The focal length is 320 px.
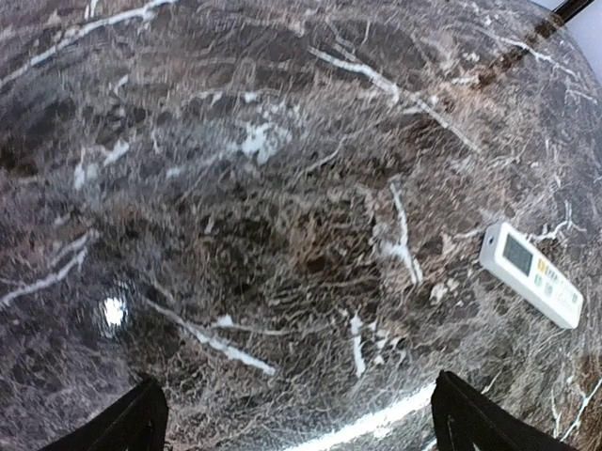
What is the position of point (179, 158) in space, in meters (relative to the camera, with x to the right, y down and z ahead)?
(-0.070, -0.042, 0.188)

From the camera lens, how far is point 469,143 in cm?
24.4

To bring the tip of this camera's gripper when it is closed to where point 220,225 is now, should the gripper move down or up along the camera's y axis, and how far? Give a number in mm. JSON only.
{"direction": "up", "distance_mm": 55}

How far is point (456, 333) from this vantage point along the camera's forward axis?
0.672 ft

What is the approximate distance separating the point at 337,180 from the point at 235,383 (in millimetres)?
140

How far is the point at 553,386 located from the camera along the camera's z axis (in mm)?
219

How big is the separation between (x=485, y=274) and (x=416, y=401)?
11.1 centimetres

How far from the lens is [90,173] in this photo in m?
0.173

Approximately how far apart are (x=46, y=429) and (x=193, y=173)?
194mm

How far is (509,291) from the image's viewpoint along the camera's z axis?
0.734 feet

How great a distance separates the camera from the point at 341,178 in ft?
0.683

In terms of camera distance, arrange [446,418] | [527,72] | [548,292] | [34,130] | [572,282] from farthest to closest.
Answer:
[527,72] > [572,282] > [548,292] > [34,130] > [446,418]

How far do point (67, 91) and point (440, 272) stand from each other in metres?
0.298

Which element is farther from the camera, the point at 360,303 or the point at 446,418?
the point at 360,303

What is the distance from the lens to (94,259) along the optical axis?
16.4 cm

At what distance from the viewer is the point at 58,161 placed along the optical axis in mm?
169

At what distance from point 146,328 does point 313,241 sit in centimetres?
11.2

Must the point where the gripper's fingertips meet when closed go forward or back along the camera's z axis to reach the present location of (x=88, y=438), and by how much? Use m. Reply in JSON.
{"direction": "back", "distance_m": 0.039}

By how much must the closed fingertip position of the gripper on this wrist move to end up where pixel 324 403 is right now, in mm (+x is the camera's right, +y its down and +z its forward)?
(16, 54, 84)

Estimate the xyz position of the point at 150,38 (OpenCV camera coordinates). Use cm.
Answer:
(-10.8, -14.2, 20.0)

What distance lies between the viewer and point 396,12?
0.262 m

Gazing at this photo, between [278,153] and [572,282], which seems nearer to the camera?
[278,153]

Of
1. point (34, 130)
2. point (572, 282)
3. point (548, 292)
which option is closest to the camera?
point (34, 130)

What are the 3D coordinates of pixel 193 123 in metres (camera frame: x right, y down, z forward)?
(-0.064, -0.066, 0.194)

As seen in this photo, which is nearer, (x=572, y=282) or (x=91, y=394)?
(x=91, y=394)

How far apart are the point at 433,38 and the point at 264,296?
0.291 meters

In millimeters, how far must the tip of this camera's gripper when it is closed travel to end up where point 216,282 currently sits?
100
